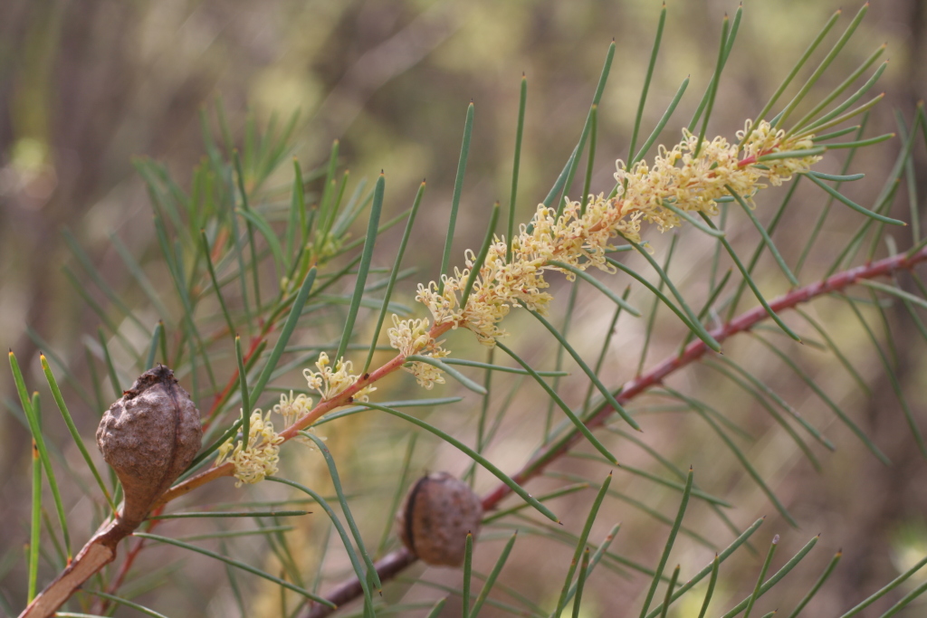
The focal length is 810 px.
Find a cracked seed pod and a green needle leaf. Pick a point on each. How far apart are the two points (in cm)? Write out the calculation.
Cracked seed pod: pixel (148, 439), depth: about 12.2 cm
Green needle leaf: pixel (41, 447), depth: about 12.6 cm
Difference across the image: about 1.8 cm
Depth difference = 12.6 - 12.2 = 0.4 cm
Total distance = sqrt(difference across the image^2 + depth difference^2) = sqrt(1.8^2 + 0.4^2) = 1.8 cm
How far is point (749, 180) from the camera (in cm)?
12.9
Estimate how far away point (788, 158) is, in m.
0.128
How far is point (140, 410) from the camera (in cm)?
12.4
